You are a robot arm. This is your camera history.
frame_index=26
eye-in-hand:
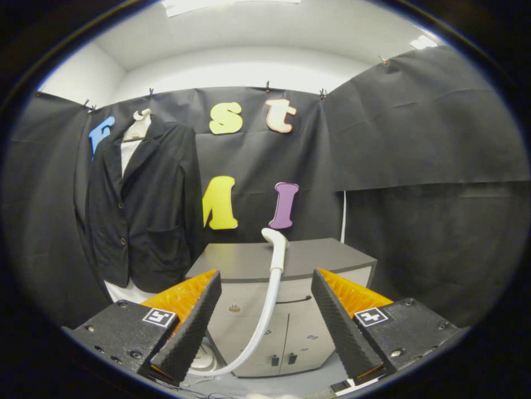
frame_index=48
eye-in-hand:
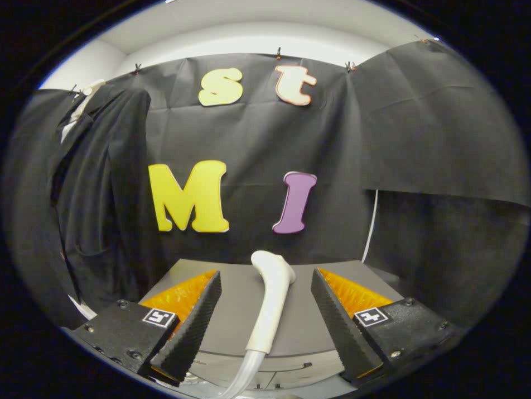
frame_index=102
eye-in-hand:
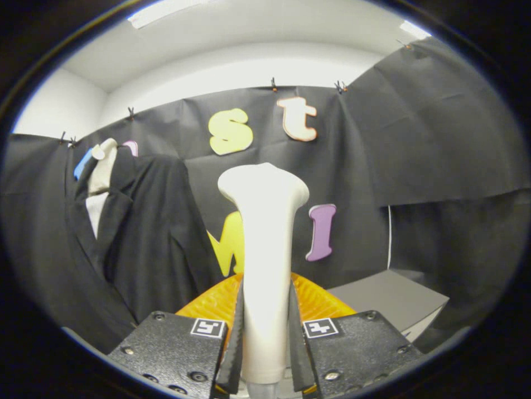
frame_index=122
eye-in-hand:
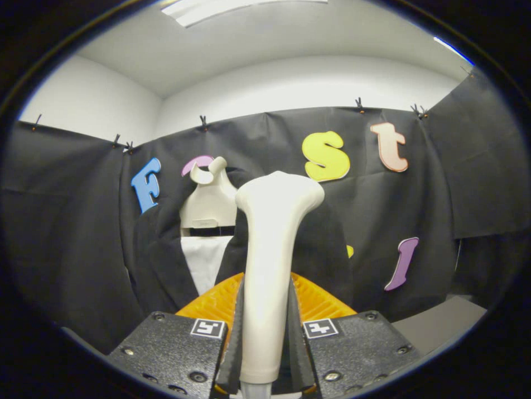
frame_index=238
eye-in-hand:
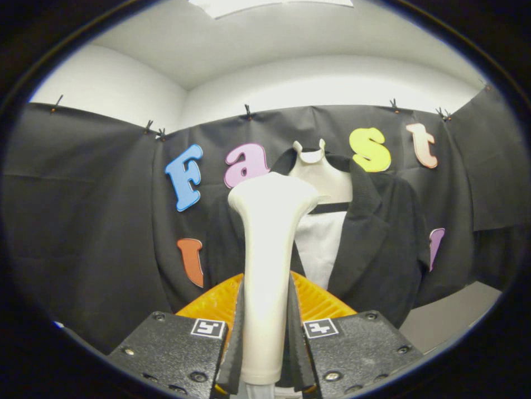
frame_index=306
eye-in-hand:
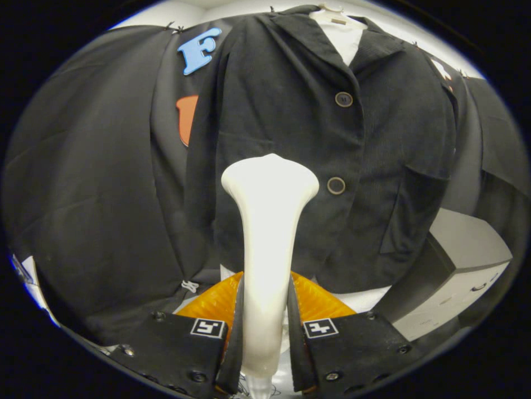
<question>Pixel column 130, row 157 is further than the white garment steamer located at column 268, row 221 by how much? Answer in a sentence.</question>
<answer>The distance from the camera to pixel column 130, row 157 exceeds that to the white garment steamer located at column 268, row 221 by 19.6 inches.</answer>
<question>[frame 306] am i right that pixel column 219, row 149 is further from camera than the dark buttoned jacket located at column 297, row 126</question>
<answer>yep</answer>
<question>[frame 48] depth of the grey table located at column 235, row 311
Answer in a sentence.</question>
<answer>The depth of the grey table located at column 235, row 311 is 9.8 inches.</answer>
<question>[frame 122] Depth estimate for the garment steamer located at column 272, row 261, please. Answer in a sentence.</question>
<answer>From where the picture was taken, the garment steamer located at column 272, row 261 is about 4.4 inches away.</answer>
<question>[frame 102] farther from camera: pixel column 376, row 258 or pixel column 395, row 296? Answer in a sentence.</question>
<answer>Given pixel column 376, row 258 and pixel column 395, row 296, the farther one from the lens is pixel column 376, row 258.</answer>
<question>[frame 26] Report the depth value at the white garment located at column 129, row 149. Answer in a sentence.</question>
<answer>The distance from the camera to the white garment located at column 129, row 149 is 17.7 inches.</answer>
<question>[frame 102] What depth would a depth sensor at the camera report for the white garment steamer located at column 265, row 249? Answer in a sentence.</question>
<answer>Looking through the camera, the white garment steamer located at column 265, row 249 is about 4.6 inches away.</answer>
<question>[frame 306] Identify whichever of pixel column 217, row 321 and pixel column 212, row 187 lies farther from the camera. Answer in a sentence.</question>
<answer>Of pixel column 217, row 321 and pixel column 212, row 187, the one farther from the camera is pixel column 212, row 187.</answer>
